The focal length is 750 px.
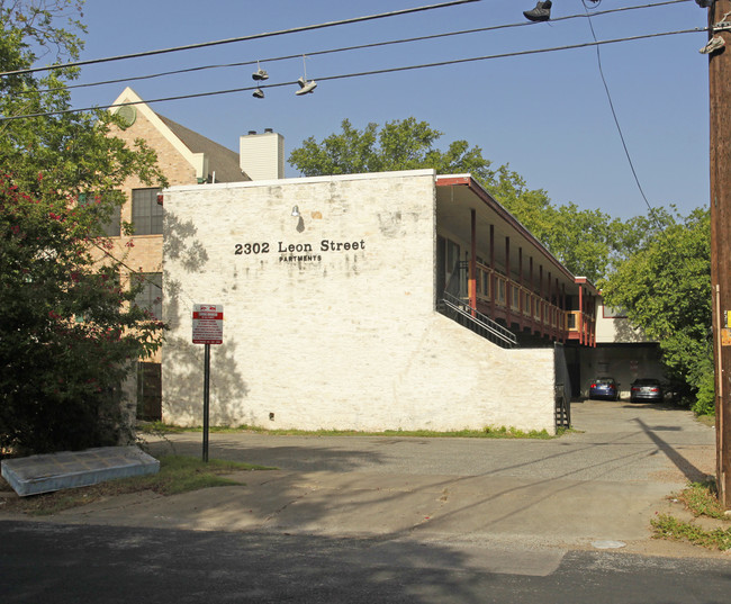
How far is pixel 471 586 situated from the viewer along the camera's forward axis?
628 centimetres

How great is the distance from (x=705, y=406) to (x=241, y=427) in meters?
17.7

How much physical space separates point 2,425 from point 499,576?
8.08 m

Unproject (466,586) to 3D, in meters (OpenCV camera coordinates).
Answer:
(0.84, 2.37, 6.28)

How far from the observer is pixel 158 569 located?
683 cm

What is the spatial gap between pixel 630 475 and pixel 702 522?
134 inches

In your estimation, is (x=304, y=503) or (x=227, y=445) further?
(x=227, y=445)

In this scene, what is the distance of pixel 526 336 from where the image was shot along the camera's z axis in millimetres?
42125

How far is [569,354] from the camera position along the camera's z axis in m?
53.3

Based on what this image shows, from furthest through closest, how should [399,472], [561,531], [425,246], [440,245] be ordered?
[440,245], [425,246], [399,472], [561,531]

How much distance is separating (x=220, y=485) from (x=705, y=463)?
825 cm

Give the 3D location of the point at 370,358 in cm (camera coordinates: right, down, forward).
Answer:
(13, 148, 1984)

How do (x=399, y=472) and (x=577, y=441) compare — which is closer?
(x=399, y=472)

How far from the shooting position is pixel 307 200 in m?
20.8

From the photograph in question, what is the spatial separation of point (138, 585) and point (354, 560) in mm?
2048

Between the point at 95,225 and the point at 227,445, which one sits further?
the point at 95,225

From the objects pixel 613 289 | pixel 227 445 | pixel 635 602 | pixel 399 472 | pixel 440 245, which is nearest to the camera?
pixel 635 602

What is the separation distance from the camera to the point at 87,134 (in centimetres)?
2122

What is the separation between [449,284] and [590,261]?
38.3 metres

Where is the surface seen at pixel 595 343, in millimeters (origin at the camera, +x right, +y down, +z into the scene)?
(15524, 2809, 50844)

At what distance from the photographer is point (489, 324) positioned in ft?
86.3

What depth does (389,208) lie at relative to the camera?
20.0 meters

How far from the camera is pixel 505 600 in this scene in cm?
588
